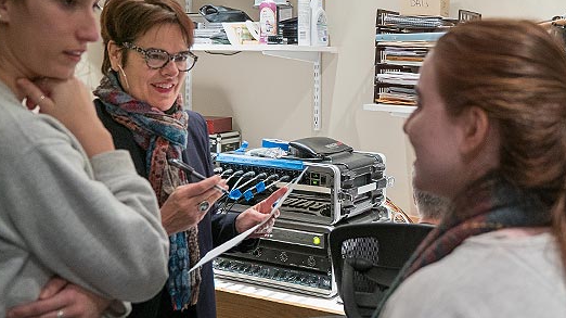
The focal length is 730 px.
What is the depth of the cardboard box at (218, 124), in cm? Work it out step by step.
Edge pixels: (206, 125), (232, 125)
True span ≈ 11.6 cm
Span in pixels = 232 - 206 = 26 px
Depth = focal length × true span / span in pixels = 730 × 11.6 / 26 = 325.7 cm
